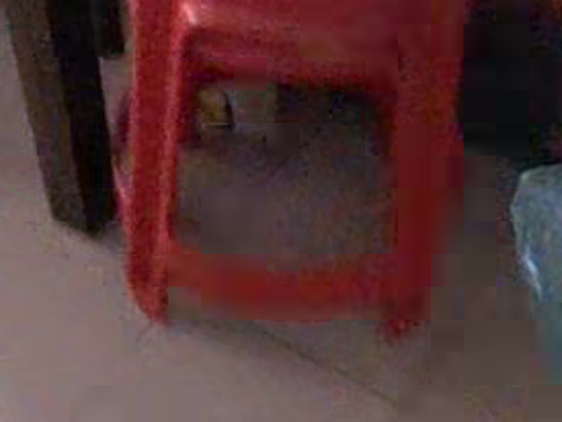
depth of pixel (538, 144)	42.4in
pixel (257, 56) camera distance	24.7in
distance from camera to pixel (376, 345)	35.7in
d(pixel (257, 56), pixel (124, 187))	11.9in
excess range of pixel (253, 252) relative to pixel (392, 13)	14.6in
depth at pixel (42, 273)	37.2in
